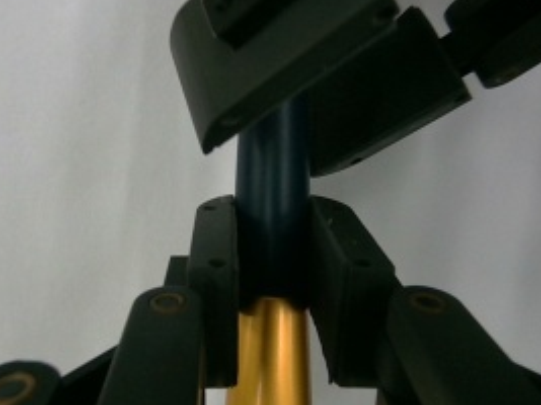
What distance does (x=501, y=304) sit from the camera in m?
0.175

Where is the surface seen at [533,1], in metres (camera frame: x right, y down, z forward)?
(0.055, -0.042, 0.096)

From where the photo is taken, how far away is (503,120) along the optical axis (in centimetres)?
16.7

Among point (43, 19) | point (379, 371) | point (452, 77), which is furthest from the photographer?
point (43, 19)

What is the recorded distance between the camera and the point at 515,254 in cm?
17.3

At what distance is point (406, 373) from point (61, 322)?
13.2cm

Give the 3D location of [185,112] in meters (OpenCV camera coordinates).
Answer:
(-0.030, -0.032, 0.152)

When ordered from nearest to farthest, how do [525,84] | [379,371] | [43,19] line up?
[379,371] < [43,19] < [525,84]

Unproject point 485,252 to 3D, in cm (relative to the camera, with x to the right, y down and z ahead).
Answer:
(8.0, 1.9, 17.2)

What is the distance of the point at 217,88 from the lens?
0.250ft

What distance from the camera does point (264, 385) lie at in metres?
0.088

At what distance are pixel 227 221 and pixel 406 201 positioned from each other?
0.099 meters

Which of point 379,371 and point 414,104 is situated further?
point 414,104

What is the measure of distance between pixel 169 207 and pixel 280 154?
0.080m

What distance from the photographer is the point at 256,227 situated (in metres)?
0.089

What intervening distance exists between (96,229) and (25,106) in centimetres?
4.9

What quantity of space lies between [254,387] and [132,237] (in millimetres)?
84

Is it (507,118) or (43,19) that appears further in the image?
(507,118)

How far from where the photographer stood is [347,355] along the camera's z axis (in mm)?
75

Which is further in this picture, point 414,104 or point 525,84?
point 525,84

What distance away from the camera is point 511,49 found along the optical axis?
9.7cm

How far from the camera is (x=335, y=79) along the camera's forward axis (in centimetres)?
11.0
